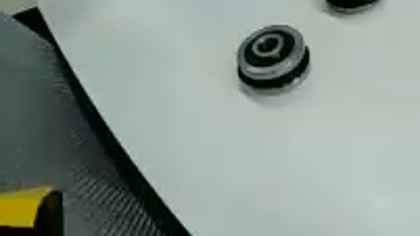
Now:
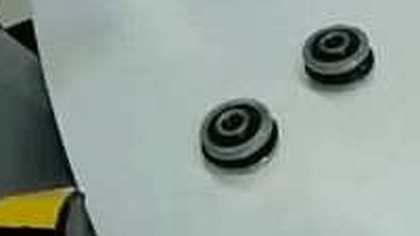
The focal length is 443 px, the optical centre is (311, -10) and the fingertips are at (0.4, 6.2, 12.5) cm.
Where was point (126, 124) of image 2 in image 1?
[156, 67]
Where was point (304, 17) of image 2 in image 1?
out of view
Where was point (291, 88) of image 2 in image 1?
[311, 13]
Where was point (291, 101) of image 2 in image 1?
[312, 24]
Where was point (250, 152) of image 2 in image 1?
[285, 72]
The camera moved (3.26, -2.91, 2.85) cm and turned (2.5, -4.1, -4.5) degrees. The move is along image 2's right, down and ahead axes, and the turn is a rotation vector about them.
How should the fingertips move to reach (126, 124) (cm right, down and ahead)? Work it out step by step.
Same point in image 1: (156, 67)
Lens distortion: too large to triangulate
Estimated depth ≈ 27.3 cm
Right of the camera ≈ -12.6 cm
Down from the camera ≈ 9.1 cm
From the fingertips = (right, down, depth) - fingertips = (-12.6, 9.1, 27.3) - (0.4, 6.2, 12.5) = (-13.0, 2.9, 14.8) cm
Is that point where the fingertips would close? no
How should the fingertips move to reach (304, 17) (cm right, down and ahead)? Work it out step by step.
Same point in image 1: out of view, so can't triangulate
Estimated depth ≈ 33.5 cm
Right of the camera = (x - centre x) * depth / focal length = (304 - 311) * 33.5 / 443 = -0.5 cm
Down from the camera = (y - centre y) * depth / focal length = (17 - (-10)) * 33.5 / 443 = 2.0 cm
From the fingertips = (right, down, depth) - fingertips = (-0.5, 2.0, 33.5) - (0.4, 6.2, 12.5) = (-0.9, -4.2, 21.0) cm
Is that point where the fingertips would close? no
